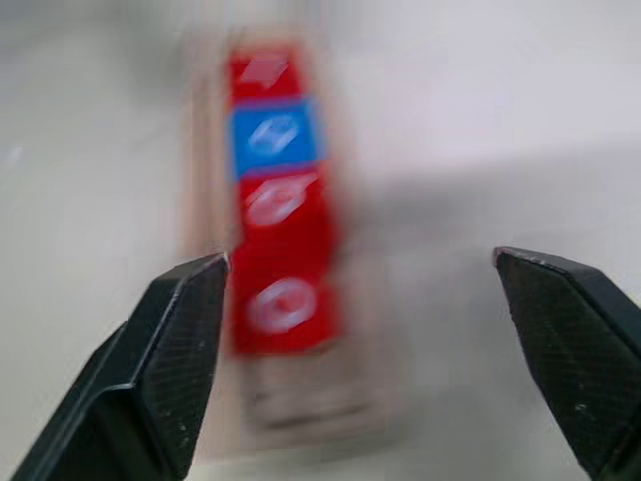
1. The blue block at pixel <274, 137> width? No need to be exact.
about 3 centimetres
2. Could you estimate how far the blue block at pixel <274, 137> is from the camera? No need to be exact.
about 15 centimetres
